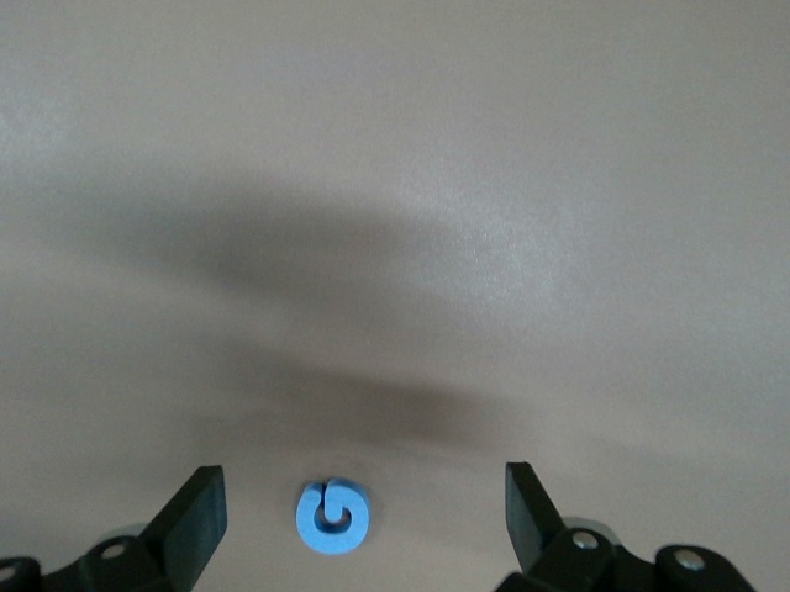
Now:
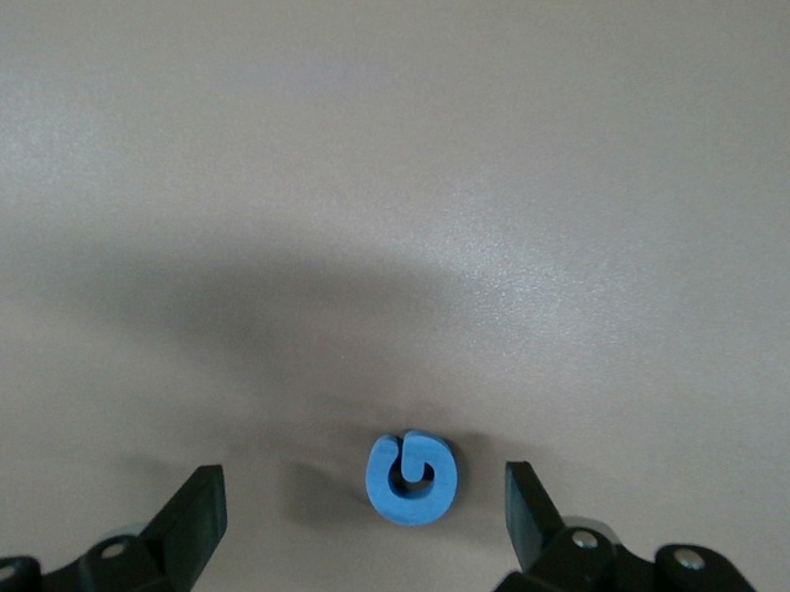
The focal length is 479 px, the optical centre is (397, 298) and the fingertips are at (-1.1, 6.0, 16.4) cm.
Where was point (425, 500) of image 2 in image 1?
[343, 535]
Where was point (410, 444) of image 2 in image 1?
[331, 493]
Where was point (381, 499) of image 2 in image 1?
[308, 534]
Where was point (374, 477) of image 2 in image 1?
[302, 518]
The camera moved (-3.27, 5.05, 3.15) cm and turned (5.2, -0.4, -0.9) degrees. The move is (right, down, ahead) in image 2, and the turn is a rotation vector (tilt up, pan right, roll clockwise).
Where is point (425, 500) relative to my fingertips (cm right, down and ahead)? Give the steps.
Same point in image 1: (343, 535)
Lens distortion: small
Without the rotation = (343, 535) rotated by (-5.2, 0.4, 0.9) degrees = (339, 591)
Shift in y = 591 - 500 = 91 px
Pixels from centre = 591 - 298 = 293 px
Depth = (focal length * move down - pixels from centre * move ahead) / shift = (479 * 5.05 - 293 * 3.15) / 91 = (2418.95 - 922.95) / 91 = 1496 / 91 = 16.4 cm
Right of the camera = (x - centre x) * depth / focal length = (425 - 397) * 16.4 / 479 = 1.0 cm
Down from the camera = (y - centre y) * depth / focal length = (500 - 298) * 16.4 / 479 = 6.9 cm
Offset = (right, down, depth) - fingertips = (1.0, 6.9, 16.4) - (-1.1, 6.0, 16.4) = (2.1, 0.9, 0.0) cm
Would closing now pinch that exact spot? maybe
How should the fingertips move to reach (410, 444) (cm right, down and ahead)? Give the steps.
Same point in image 1: (331, 493)
Lens distortion: small
Without the rotation = (331, 493) rotated by (-5.2, 0.4, 0.9) degrees = (328, 544)
Shift in y = 544 - 444 = 100 px
Pixels from centre = 544 - 298 = 246 px
Depth = (focal length * move down - pixels from centre * move ahead) / shift = (479 * 5.05 - 246 * 3.15) / 100 = (2418.95 - 774.9) / 100 = 1644.05 / 100 = 16.4 cm
Right of the camera = (x - centre x) * depth / focal length = (410 - 397) * 16.4 / 479 = 0.4 cm
Down from the camera = (y - centre y) * depth / focal length = (444 - 298) * 16.4 / 479 = 5.0 cm
Offset = (right, down, depth) - fingertips = (0.4, 5.0, 16.4) - (-1.1, 6.0, 16.4) = (1.5, -1.0, 0.0) cm
Would closing now pinch that exact spot? yes
